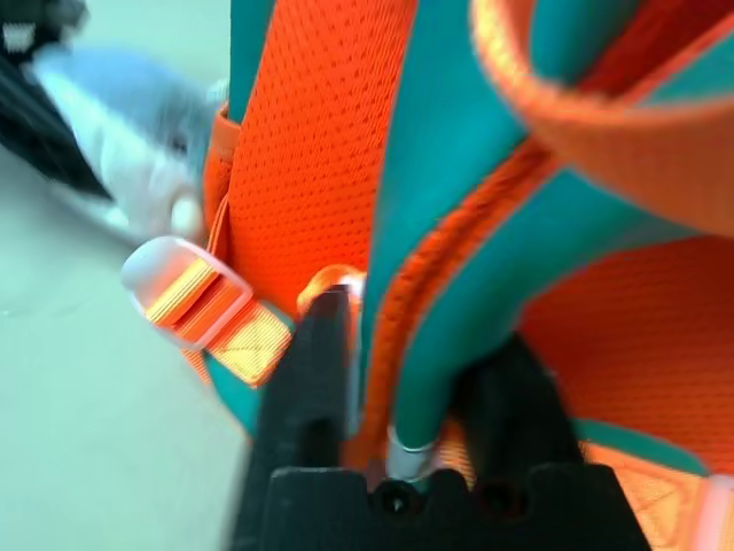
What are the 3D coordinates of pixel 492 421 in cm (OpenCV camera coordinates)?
(2.3, 2.6, 8.0)

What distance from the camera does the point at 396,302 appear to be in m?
0.084

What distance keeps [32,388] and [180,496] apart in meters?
0.076

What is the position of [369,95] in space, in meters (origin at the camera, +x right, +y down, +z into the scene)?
(0.003, -0.045, 0.113)

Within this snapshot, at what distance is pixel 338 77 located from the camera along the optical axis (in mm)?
115

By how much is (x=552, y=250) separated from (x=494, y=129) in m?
0.020

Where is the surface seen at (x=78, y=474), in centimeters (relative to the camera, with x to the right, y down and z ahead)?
(-10.2, 7.3, 16.3)

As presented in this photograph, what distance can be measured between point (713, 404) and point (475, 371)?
0.220ft

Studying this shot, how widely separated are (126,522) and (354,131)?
5.99 inches

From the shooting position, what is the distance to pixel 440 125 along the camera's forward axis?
74 mm

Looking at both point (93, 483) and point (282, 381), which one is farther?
point (93, 483)

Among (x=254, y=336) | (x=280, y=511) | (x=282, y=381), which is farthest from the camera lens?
(x=254, y=336)

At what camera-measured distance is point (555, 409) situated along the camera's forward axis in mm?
82

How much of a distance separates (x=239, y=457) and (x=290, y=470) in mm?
121

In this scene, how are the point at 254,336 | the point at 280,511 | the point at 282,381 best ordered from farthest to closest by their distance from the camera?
1. the point at 254,336
2. the point at 282,381
3. the point at 280,511

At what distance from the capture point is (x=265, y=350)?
144 mm

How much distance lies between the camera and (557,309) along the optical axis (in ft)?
0.364

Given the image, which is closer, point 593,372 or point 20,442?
point 593,372

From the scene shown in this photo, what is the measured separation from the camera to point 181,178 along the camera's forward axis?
0.625ft

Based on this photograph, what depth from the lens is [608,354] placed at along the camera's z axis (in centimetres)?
11.3

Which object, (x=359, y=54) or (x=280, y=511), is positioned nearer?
(x=280, y=511)

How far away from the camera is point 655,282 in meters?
0.101

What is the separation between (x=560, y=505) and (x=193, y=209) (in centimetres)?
17.5
